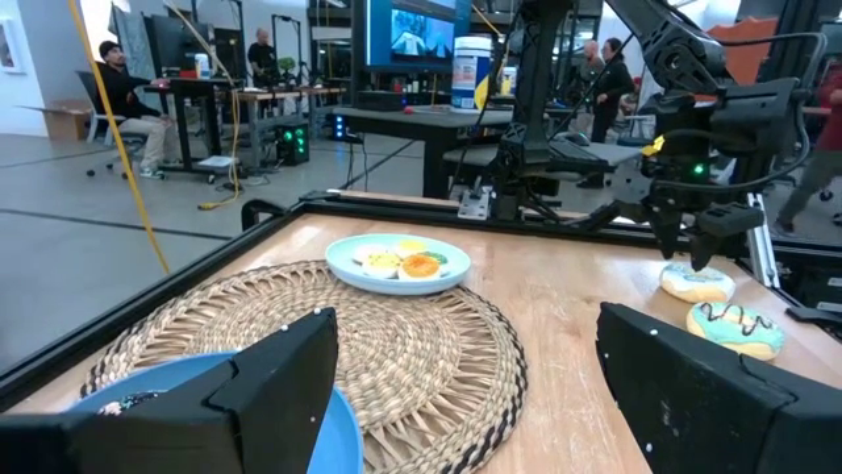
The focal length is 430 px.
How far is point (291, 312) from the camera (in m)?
0.447
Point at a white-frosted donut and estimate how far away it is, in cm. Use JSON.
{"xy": [705, 285], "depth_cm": 51.3}
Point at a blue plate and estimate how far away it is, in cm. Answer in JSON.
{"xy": [346, 269], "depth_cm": 51.0}
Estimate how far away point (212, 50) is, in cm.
358.2
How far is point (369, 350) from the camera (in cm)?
38.9
